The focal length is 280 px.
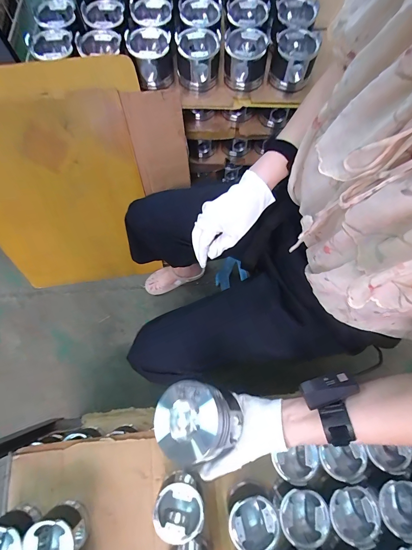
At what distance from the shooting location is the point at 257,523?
0.577m

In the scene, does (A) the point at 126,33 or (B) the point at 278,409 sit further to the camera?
(A) the point at 126,33

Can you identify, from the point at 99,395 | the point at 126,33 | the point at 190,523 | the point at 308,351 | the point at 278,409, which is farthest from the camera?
the point at 99,395

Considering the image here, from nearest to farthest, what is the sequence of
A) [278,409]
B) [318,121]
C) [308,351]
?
[318,121]
[278,409]
[308,351]

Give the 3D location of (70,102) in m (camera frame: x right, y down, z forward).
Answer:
(-0.314, -0.398, 0.640)

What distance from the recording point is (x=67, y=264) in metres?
1.072

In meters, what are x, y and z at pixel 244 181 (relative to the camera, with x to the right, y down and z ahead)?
(0.059, -0.142, 0.423)

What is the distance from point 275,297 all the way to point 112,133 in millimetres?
606

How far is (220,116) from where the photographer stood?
2.681 ft

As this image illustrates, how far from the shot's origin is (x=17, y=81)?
22.48 inches

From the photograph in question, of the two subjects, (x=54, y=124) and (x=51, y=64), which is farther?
(x=54, y=124)

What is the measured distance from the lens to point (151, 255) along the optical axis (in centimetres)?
87.7

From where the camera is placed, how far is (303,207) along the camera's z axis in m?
0.383

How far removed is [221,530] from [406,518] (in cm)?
40.0

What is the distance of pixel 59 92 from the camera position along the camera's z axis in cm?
61.2

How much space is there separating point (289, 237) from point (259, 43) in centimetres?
49.4

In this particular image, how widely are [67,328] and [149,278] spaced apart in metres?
0.368

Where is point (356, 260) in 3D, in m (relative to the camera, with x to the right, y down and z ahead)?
(0.141, -0.013, 0.258)

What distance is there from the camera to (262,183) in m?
0.406

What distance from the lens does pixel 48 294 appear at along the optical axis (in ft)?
3.645

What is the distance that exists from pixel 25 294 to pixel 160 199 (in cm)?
82.3

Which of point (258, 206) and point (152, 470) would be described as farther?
point (152, 470)

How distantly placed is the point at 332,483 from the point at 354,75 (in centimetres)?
71.0
